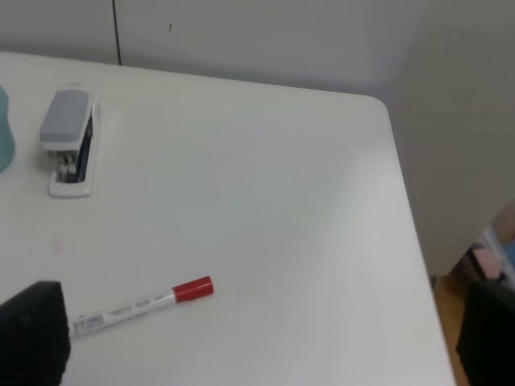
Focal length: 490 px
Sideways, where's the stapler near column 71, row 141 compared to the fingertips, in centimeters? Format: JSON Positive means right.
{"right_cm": -18.4}
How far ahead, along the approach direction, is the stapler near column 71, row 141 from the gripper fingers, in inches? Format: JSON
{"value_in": 15.6}
